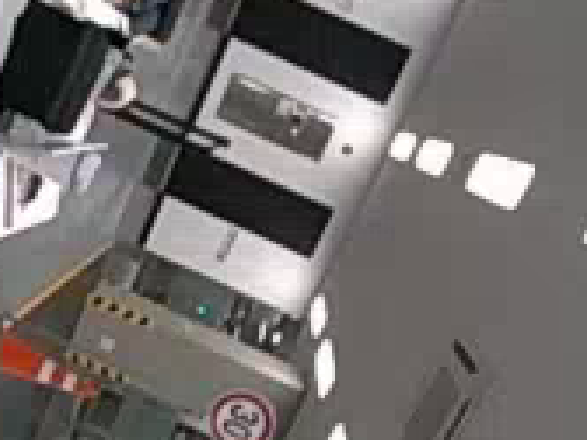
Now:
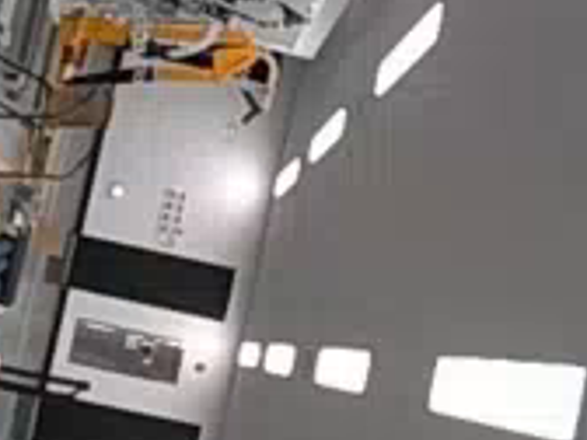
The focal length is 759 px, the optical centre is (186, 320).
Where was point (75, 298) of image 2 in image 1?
[234, 50]
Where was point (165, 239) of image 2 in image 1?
[344, 1]
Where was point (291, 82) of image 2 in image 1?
out of view
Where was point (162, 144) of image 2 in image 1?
out of view
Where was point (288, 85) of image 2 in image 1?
out of view
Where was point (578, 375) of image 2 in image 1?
out of view
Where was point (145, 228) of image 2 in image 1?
out of view
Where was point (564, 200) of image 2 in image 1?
out of view
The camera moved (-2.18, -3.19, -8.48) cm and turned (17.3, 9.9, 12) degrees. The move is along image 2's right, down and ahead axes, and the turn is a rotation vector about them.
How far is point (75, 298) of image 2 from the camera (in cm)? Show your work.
Match in image 1: (234, 50)
Lens distortion: small
Without the rotation = (234, 50) rotated by (-17.3, -9.9, -12) degrees = (72, 297)
Disparity in x = 72 - 75 = -3 px, too small to triangulate
Depth ≈ 858.9 cm
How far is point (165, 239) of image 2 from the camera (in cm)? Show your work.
Match in image 1: (344, 1)
Lens distortion: small
Without the rotation = (344, 1) rotated by (-17.3, -9.9, -12) degrees = (163, 239)
Disparity in x = 163 - 165 = -2 px, too small to triangulate
Depth ≈ 874.6 cm
